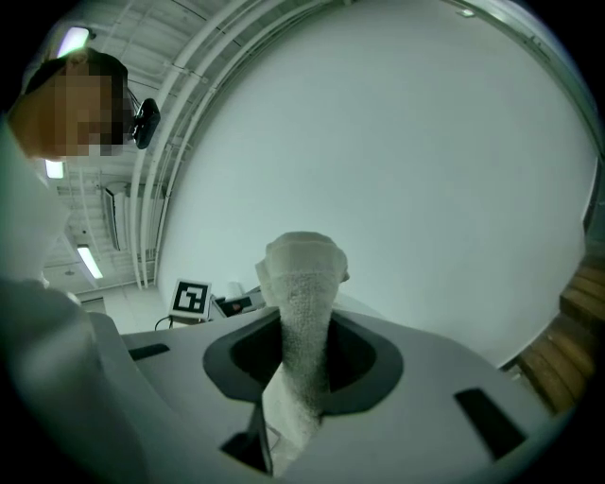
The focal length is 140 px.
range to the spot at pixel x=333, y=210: 51.4cm
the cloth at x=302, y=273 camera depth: 8.6cm
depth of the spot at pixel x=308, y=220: 56.4cm
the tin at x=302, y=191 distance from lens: no tin visible
